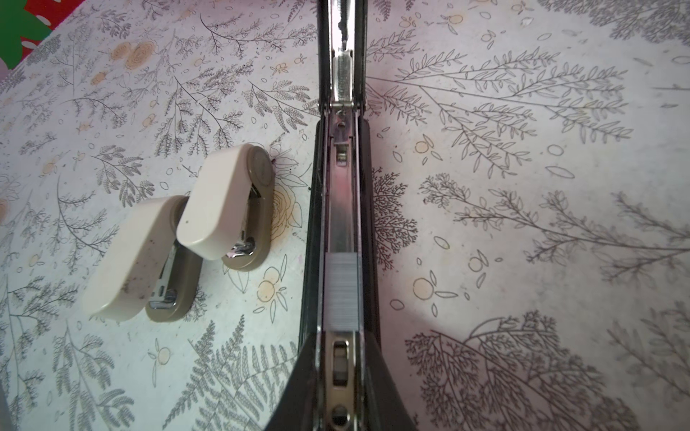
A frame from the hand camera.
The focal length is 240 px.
<question>Give me the range from the camera to the surface at (x=179, y=367).</question>
<answer>~129 millimeters.</answer>
<question>Tell me how far it is between the surface at (x=177, y=73) and the surface at (x=122, y=372).</question>
<answer>~232 millimeters.</answer>
<question>Tell me the distance between the camera and the surface at (x=272, y=129).</question>
<answer>~172 millimeters.</answer>
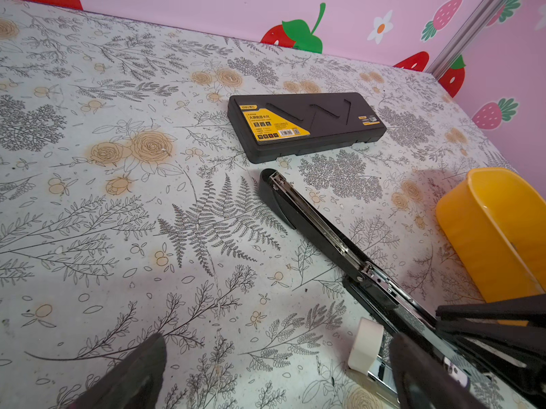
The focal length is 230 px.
<question>Give me the range from the camera to the surface at (x=11, y=45).</question>
<answer>~272 millimeters.</answer>
<question>Tell me how far it is between the surface at (x=11, y=45) and the surface at (x=64, y=216).</question>
<answer>~223 millimeters.</answer>
<question>Tell me the distance between the camera and the surface at (x=109, y=17).</question>
<answer>~349 millimeters.</answer>
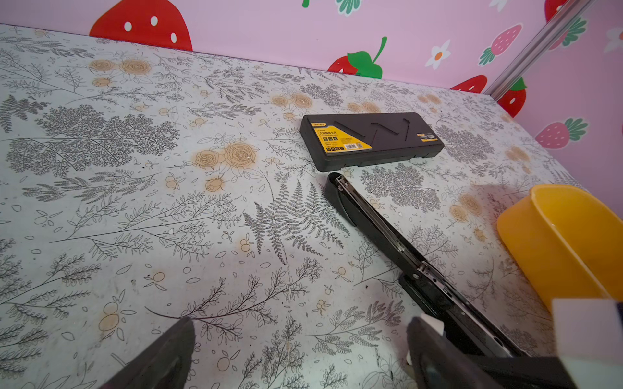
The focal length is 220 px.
<question>Give me the range from the camera to the surface at (x=316, y=308).</question>
<answer>~213 millimeters.</answer>
<question>Tell me how far it is between the surface at (x=270, y=122) and the surface at (x=316, y=308).</question>
<answer>~257 millimeters.</answer>
<question>Tell me the distance between the camera and the surface at (x=326, y=58).</question>
<answer>~492 millimeters.</answer>
